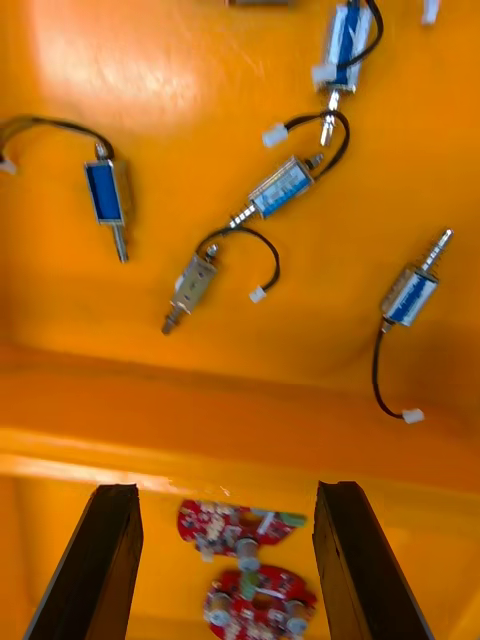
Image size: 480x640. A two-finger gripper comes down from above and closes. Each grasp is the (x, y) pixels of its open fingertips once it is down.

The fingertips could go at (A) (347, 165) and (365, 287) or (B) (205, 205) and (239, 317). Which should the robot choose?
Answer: B

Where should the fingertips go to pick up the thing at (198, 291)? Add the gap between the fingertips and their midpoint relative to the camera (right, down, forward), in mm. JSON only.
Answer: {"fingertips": [[192, 218], [275, 306]], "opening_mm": 66, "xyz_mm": [3, -25, 212]}

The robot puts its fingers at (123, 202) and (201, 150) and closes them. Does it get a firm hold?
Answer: No

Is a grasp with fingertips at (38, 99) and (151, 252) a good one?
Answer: Yes

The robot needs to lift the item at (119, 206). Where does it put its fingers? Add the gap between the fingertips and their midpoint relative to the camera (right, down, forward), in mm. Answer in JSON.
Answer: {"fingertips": [[65, 204], [154, 153]], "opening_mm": 55, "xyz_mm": [-61, -66, 197]}

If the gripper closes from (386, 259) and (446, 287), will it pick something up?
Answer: Yes

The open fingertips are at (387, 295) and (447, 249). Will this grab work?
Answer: No

